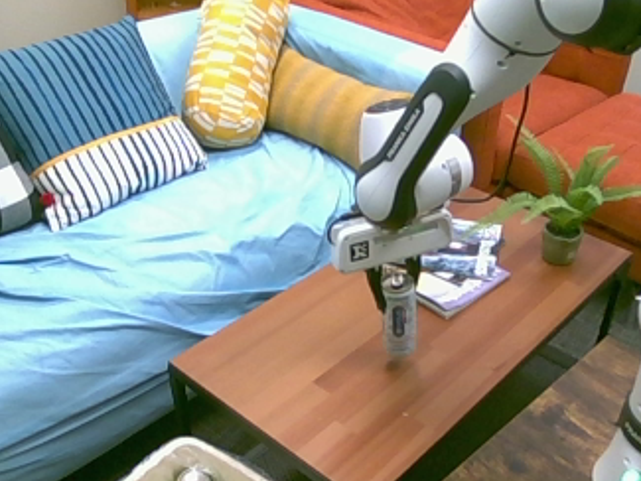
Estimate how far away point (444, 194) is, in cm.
104.8
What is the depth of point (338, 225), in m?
1.175
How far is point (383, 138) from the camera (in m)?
1.091
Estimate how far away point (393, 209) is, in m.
1.003
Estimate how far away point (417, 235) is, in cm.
121.6
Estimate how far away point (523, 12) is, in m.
0.820
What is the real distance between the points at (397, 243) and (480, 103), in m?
0.353
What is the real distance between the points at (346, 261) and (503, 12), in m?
0.471
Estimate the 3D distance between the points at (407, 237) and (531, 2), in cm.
46.7
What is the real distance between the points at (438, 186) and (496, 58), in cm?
21.1
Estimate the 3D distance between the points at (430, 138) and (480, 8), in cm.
15.4
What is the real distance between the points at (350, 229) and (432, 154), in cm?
25.9
